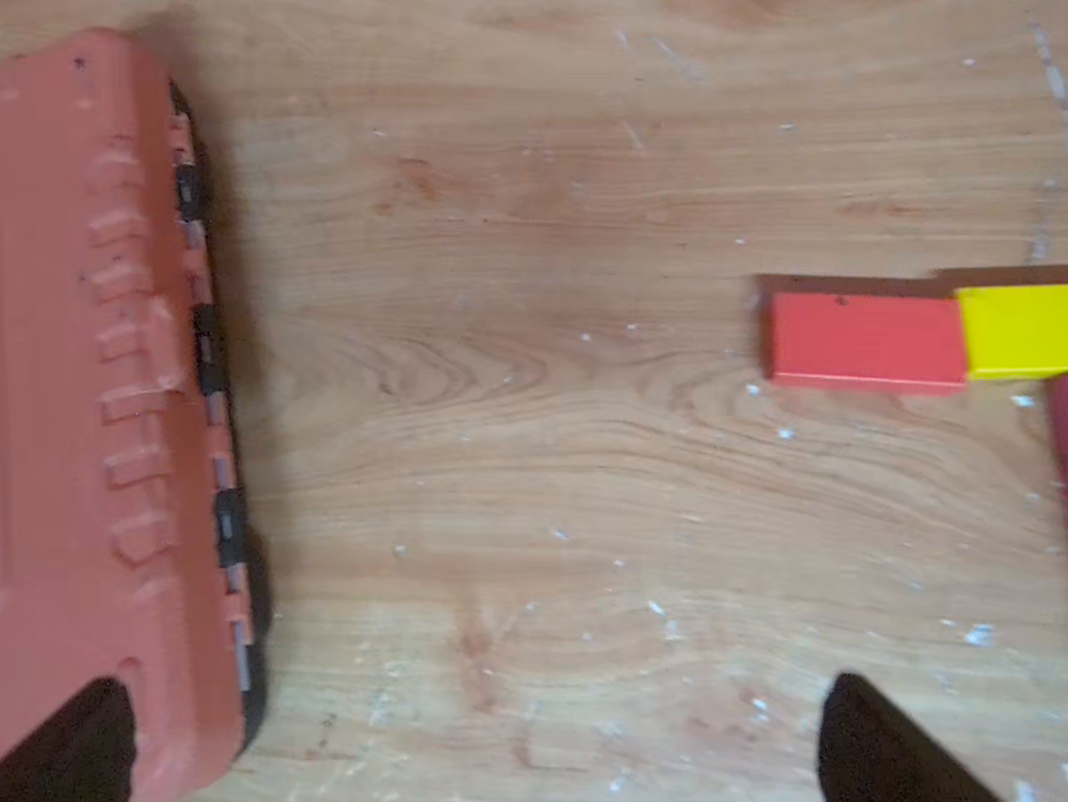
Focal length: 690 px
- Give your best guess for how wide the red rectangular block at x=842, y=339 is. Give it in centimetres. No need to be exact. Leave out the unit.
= 3
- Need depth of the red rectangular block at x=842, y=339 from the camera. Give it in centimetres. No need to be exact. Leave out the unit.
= 24
